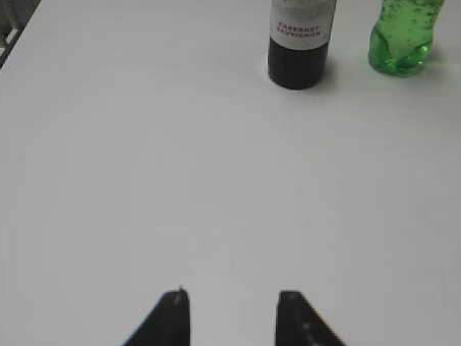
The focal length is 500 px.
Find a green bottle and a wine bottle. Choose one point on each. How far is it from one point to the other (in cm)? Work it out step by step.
Green bottle: at (406, 22), depth ≈ 52.0 cm
Wine bottle: at (302, 27), depth ≈ 49.7 cm
Offset across the image ≈ 11.1 cm
Depth offset = 52.0 - 49.7 = 2.3 cm
Total distance = √(offset across the image² + depth offset²) = √(11.1² + 2.3²) = 11.3 cm
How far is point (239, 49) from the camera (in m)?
0.599
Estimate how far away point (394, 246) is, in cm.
41.2
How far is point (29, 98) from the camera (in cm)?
55.4
